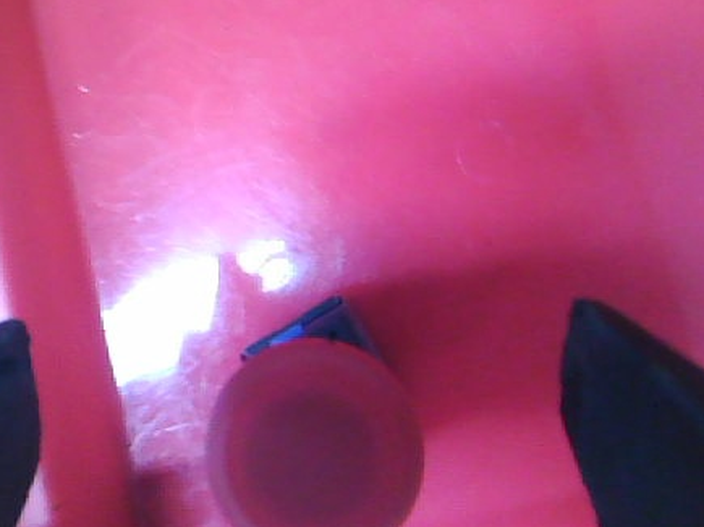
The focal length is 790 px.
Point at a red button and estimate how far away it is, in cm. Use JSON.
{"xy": [316, 451], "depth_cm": 13.5}
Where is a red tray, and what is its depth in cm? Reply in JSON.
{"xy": [428, 80], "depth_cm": 21.4}
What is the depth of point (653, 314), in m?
0.21
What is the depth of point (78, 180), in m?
0.22
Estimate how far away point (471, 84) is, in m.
0.21
